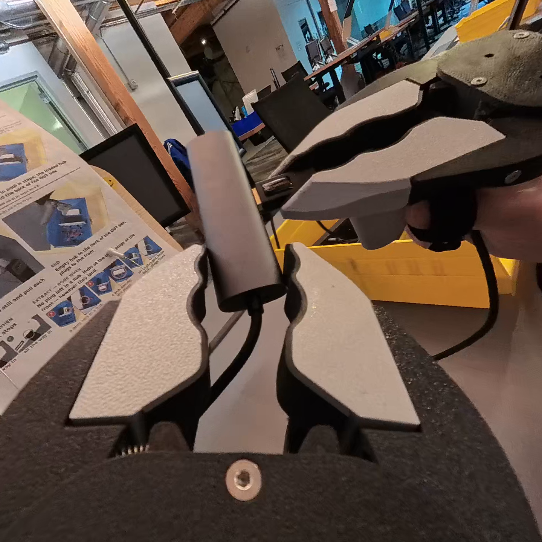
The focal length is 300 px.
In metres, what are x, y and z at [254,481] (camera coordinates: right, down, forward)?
(-0.003, 0.035, 0.051)

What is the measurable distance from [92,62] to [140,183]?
2395 millimetres

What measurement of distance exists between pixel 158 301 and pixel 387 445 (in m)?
0.068

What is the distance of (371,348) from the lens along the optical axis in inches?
3.20

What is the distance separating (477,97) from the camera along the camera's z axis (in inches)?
5.68

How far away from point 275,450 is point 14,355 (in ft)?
1.013

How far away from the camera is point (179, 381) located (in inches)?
2.67

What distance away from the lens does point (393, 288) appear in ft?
1.254

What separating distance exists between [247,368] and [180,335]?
0.365 m

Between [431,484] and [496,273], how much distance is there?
30.5 cm

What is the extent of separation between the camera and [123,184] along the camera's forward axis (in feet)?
2.978

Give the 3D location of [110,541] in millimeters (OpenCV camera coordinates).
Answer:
(-23, 38, 41)

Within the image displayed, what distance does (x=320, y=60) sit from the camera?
14.141ft

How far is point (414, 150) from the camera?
0.440 feet

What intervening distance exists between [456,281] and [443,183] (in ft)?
0.785

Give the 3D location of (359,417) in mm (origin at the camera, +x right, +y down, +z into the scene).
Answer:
(18, 30, 65)

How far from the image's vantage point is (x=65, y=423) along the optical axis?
0.058 metres

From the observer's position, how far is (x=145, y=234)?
0.449 metres
